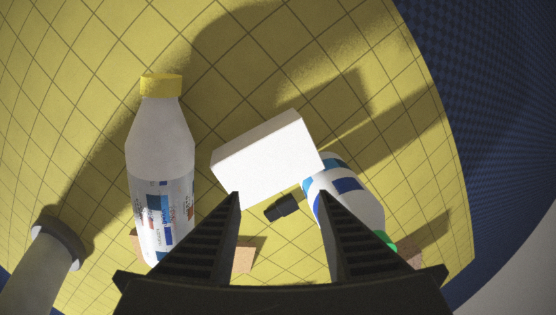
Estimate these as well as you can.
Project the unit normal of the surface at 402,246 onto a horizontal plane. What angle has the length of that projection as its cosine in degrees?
0
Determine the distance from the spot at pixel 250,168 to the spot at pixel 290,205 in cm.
7
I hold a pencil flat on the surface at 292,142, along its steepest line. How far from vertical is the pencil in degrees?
90
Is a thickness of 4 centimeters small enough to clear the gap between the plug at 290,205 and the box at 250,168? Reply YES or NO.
NO
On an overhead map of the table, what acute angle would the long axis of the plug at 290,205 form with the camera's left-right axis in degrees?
29
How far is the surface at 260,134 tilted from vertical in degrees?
0
